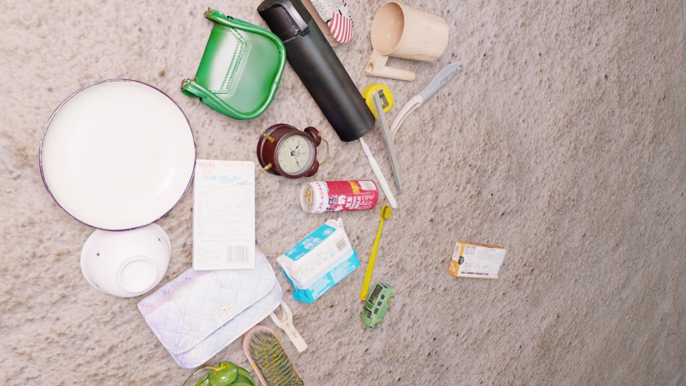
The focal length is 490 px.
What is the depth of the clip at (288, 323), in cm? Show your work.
Opposite edges: (272, 312), (303, 351)
Physical span: about 8.6 cm
Span in the image = sqrt((303 - 272)^2 + (351 - 312)^2) = 50 px
Distance from the camera = focal length * physical span / span in the image = 490 * 8.6 / 50 = 84.3 cm
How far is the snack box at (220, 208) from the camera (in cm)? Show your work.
Opposite edges: (223, 160), (223, 269)
Physical span: about 15.6 cm
Span in the image = 269 - 160 = 109 px
Distance from the camera = focal length * physical span / span in the image = 490 * 15.6 / 109 = 70.1 cm
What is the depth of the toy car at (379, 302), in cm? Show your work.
Opposite edges: (387, 283), (367, 326)
Physical span: about 9.1 cm
Span in the image = sqrt((387 - 367)^2 + (326 - 283)^2) = 47 px
Distance from the camera = focal length * physical span / span in the image = 490 * 9.1 / 47 = 94.9 cm
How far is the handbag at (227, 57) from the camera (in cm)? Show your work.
Opposite edges: (250, 23), (220, 113)
Physical span: about 12.9 cm
Span in the image = sqrt((250 - 220)^2 + (113 - 23)^2) = 95 px
Distance from the camera = focal length * physical span / span in the image = 490 * 12.9 / 95 = 66.5 cm
